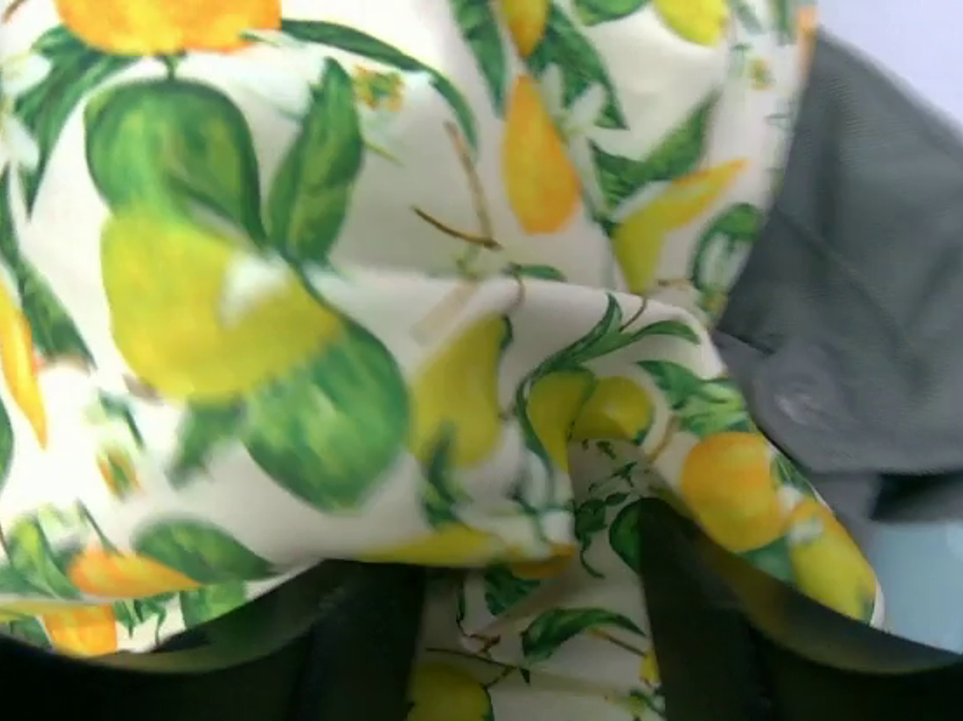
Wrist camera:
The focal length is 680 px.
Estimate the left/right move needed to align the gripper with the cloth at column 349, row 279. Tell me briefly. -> Roughly 0.021 m left.
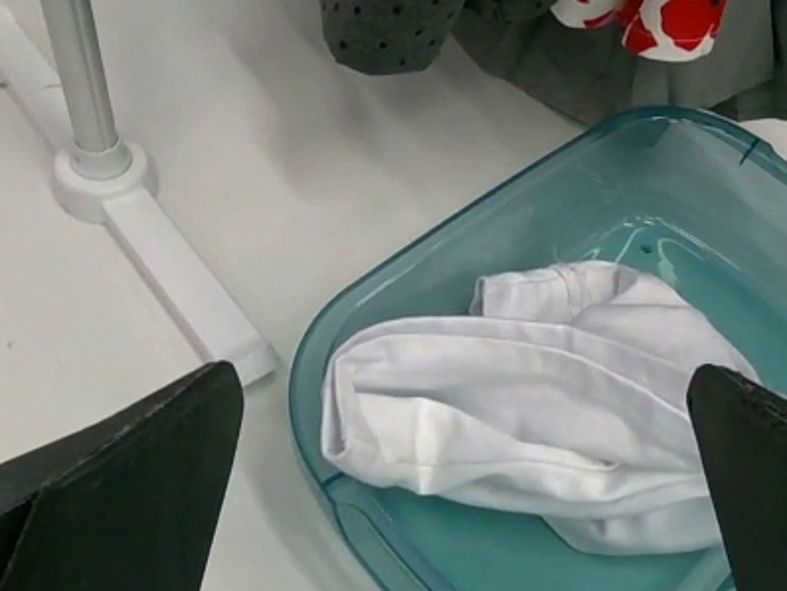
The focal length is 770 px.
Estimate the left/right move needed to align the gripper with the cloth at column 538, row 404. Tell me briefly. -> Roughly 0.028 m right.
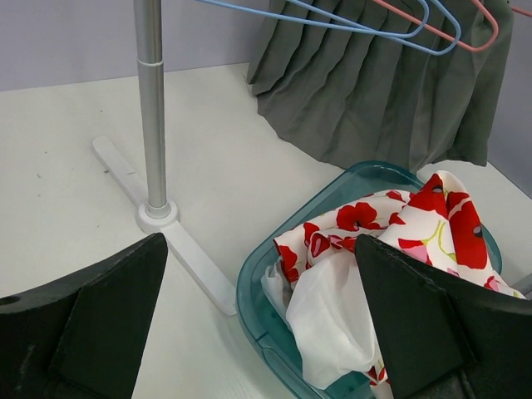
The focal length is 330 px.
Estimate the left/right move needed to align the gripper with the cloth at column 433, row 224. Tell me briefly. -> Roughly 0.142 m right.
